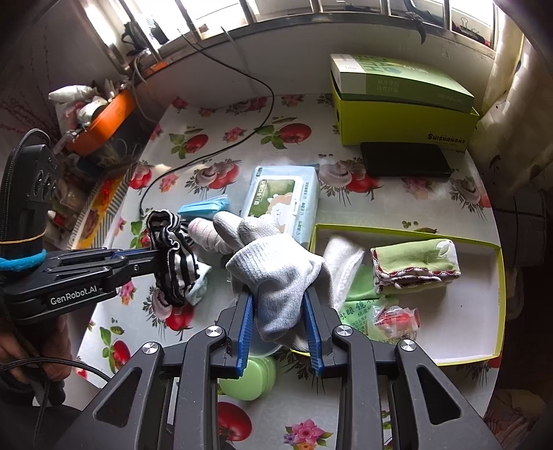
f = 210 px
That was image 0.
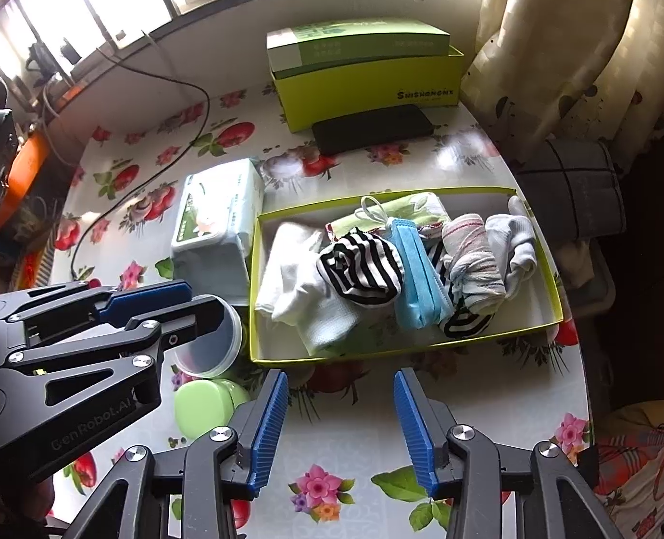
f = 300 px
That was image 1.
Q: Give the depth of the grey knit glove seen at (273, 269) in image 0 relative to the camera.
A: 106 millimetres.
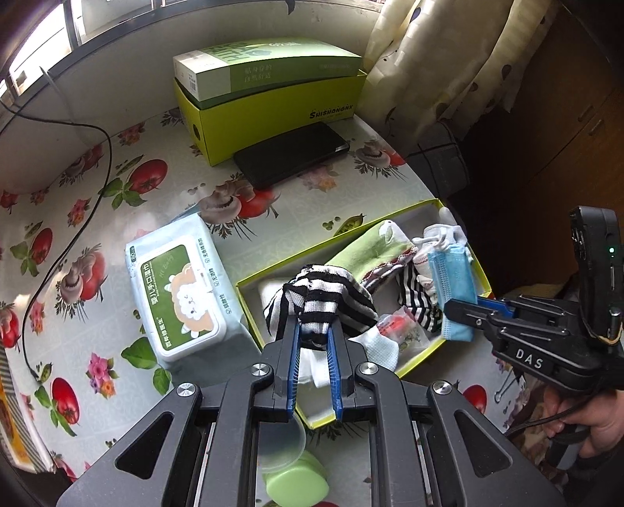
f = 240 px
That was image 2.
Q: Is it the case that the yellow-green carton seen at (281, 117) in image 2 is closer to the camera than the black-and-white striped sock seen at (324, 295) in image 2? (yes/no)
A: No.
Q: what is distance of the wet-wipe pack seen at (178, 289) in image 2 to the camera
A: 170 millimetres.
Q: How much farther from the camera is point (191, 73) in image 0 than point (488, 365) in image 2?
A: 149 millimetres.
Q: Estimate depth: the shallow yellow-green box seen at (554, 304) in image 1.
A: 217 millimetres.
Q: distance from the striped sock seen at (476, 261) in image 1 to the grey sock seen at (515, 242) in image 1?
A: 57 millimetres.
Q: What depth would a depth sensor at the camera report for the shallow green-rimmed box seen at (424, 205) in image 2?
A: 293 millimetres.
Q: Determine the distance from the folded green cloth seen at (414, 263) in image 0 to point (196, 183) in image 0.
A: 393 millimetres.
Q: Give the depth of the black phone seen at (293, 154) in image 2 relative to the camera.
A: 310 millimetres.
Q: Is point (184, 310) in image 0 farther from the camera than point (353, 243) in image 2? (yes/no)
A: Yes.
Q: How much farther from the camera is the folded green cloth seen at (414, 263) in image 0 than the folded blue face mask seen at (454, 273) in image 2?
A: 33 millimetres.
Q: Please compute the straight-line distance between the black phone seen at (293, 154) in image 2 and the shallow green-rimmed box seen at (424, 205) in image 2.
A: 194 millimetres.
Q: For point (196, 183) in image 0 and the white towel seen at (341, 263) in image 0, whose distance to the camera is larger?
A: Point (196, 183) in image 0.
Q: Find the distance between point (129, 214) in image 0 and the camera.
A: 416 millimetres.
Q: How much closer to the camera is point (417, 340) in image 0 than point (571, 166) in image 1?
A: 275 millimetres.
